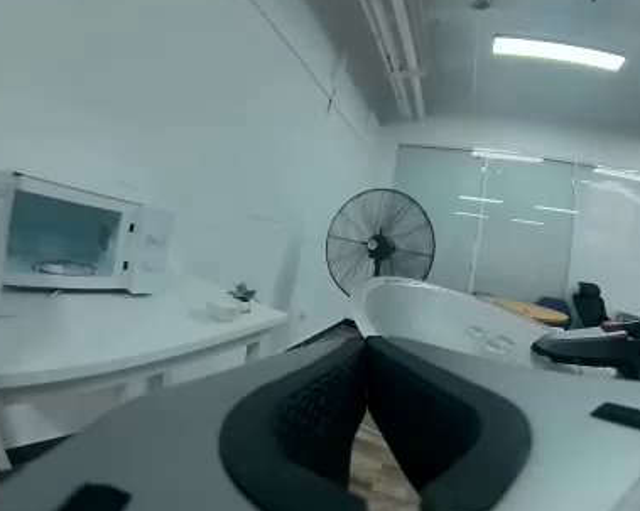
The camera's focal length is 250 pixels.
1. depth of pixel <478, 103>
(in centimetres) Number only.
232
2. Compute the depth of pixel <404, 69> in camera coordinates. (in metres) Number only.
1.86
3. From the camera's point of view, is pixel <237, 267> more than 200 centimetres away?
nope
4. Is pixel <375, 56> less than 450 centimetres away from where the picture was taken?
yep
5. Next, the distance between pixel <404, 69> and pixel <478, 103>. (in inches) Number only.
48
